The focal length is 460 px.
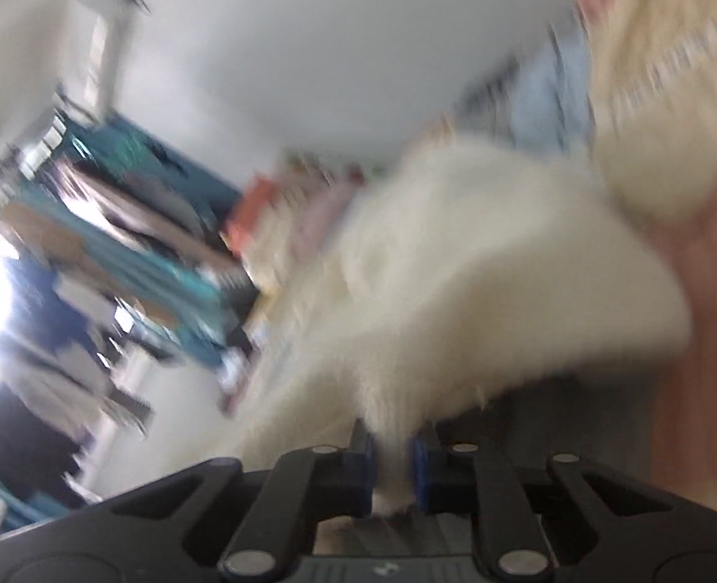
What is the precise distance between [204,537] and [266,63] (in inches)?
84.33

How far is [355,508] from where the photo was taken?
0.301 ft

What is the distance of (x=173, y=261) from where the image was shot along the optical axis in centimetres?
201.8

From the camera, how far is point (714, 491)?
0.14 m

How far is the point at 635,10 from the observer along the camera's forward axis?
39.2 cm

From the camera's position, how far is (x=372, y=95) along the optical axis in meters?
1.89

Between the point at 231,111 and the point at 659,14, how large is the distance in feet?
6.99

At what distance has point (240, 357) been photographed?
2.33 m

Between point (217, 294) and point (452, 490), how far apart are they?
2.08m

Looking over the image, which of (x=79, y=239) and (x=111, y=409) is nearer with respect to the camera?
(x=79, y=239)

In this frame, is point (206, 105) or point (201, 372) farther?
point (201, 372)

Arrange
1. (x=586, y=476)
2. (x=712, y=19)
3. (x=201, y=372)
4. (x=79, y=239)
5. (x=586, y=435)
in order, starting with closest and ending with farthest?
(x=586, y=476), (x=586, y=435), (x=712, y=19), (x=79, y=239), (x=201, y=372)

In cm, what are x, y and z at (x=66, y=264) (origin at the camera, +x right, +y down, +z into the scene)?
(-116.9, -12.1, 160.7)

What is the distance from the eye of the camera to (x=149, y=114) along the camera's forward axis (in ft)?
7.57

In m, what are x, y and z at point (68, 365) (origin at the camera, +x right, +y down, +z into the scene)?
(-1.248, 0.298, 1.708)

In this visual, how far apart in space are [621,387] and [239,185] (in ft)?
8.55

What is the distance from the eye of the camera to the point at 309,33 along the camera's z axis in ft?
5.61

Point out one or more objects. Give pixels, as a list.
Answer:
- garment (476, 294)
